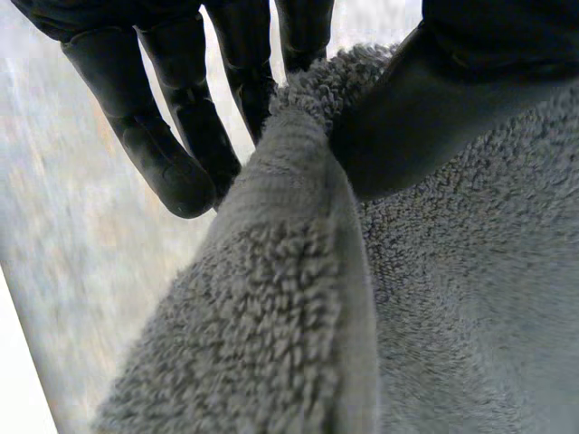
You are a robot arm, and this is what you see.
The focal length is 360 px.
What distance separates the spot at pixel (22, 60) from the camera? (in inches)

about 24.1 inches

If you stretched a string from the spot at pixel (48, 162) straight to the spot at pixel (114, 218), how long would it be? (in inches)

about 5.8 inches

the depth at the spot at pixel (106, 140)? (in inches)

about 25.0 inches

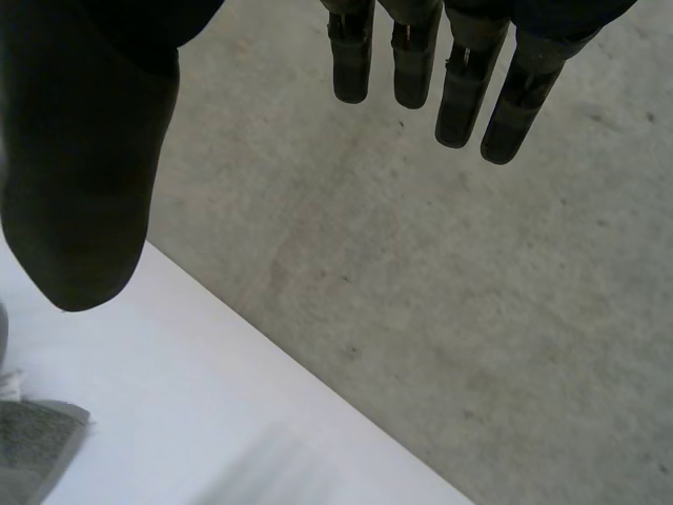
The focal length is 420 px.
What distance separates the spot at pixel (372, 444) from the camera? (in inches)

about 24.1 inches

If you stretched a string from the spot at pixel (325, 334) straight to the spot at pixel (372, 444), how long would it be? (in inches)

about 7.2 inches

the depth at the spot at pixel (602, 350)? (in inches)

about 22.5 inches

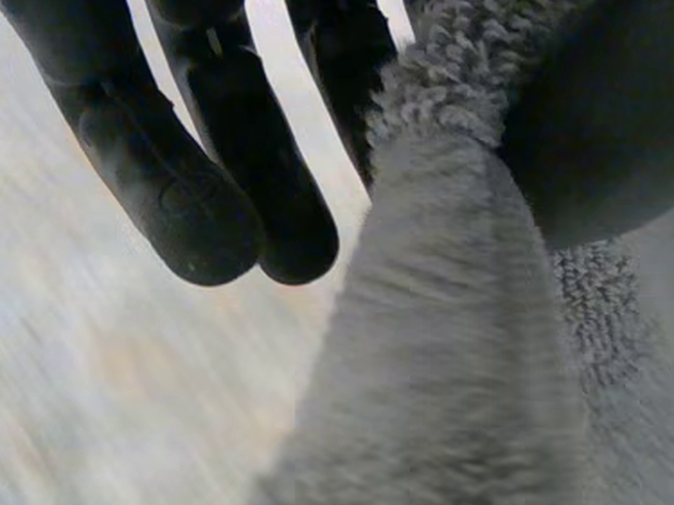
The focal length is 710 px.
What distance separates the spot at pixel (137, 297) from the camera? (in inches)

about 22.6 inches

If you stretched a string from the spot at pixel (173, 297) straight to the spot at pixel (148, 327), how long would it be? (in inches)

about 1.2 inches

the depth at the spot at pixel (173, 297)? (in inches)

about 22.6 inches

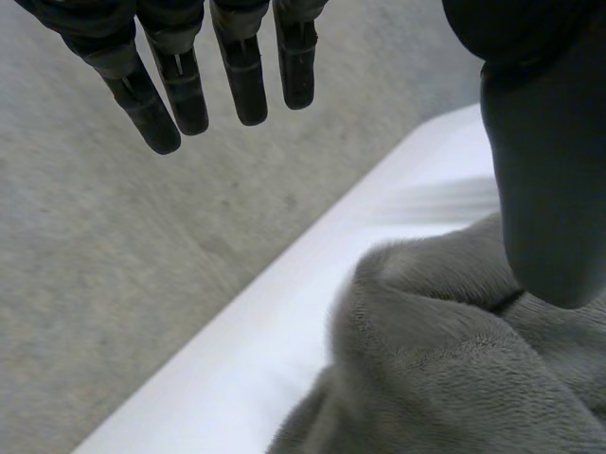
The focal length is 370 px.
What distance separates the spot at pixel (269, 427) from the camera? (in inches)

about 15.2 inches

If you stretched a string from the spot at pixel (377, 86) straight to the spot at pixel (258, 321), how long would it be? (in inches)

about 24.4 inches

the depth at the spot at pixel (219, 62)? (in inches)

about 27.3 inches

